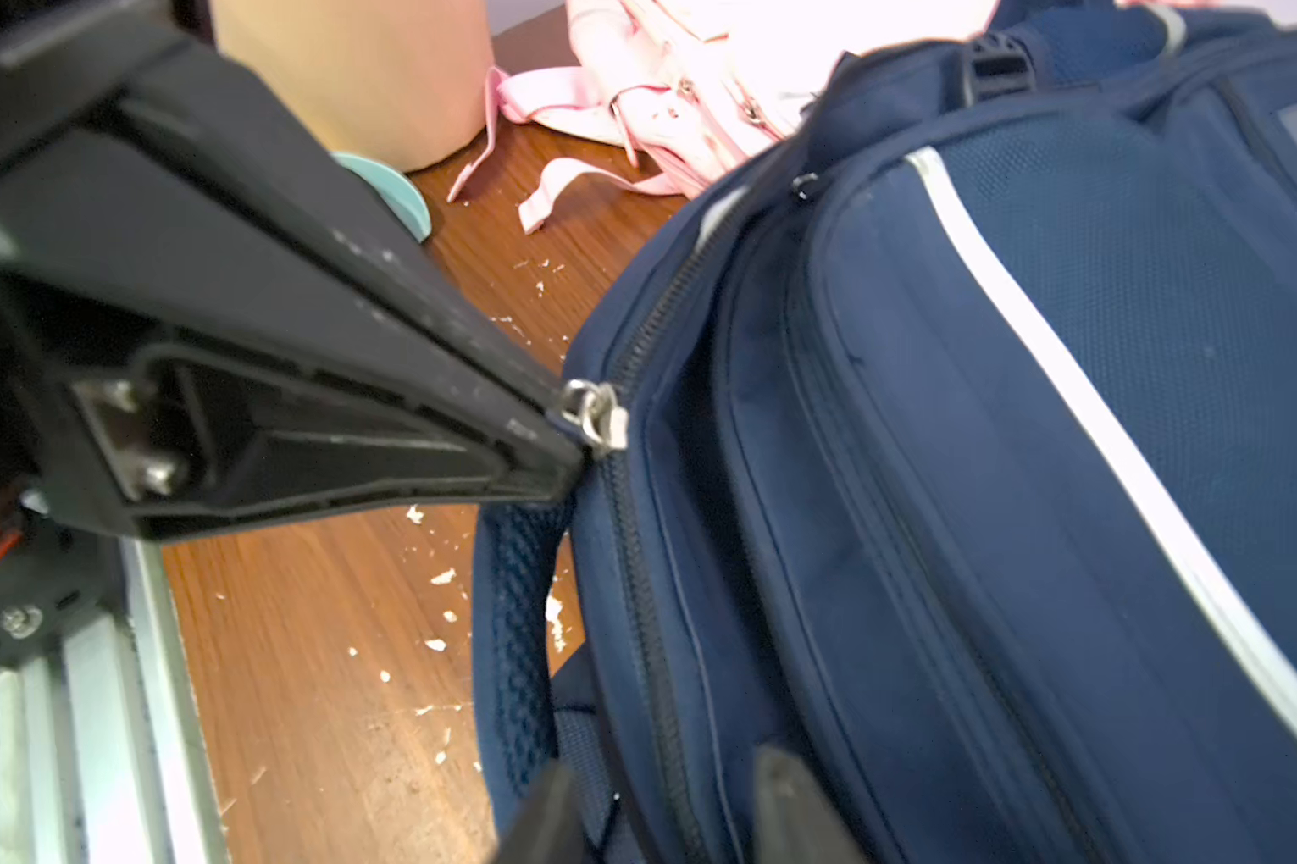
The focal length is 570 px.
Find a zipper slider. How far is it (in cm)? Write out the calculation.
Pixel: (592, 411)
Opposite edges: (576, 379), (614, 451)
Size in pixels = sqrt((614 - 576)^2 + (451 - 379)^2) = 81 px
True size: about 1.4 cm
Depth = focal length * true size / size in pixels = 570 * 1.4 / 81 = 9.9 cm
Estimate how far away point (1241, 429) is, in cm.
12.9
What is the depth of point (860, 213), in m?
0.145
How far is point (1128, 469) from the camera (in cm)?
12.3
